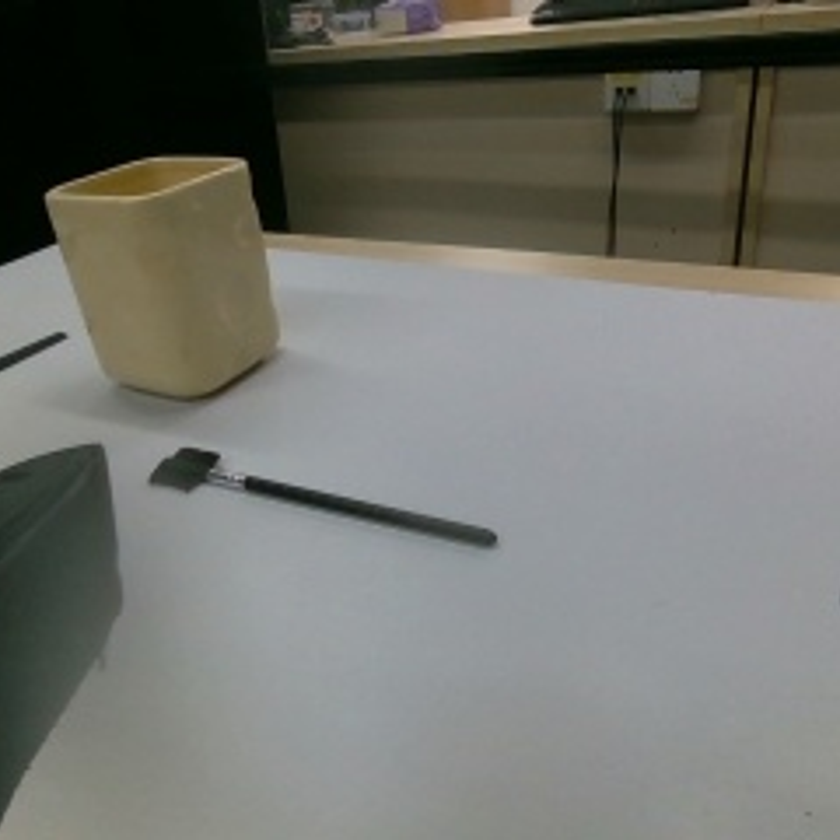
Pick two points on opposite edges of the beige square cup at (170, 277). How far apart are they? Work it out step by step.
True span ≈ 9.9 cm
Opposite edges: (81, 306), (265, 248)
Span in pixels = sqrt((265 - 81)^2 + (306 - 248)^2) = 193 px
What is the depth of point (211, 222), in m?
0.37
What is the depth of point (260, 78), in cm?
137.8
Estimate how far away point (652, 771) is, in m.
0.19
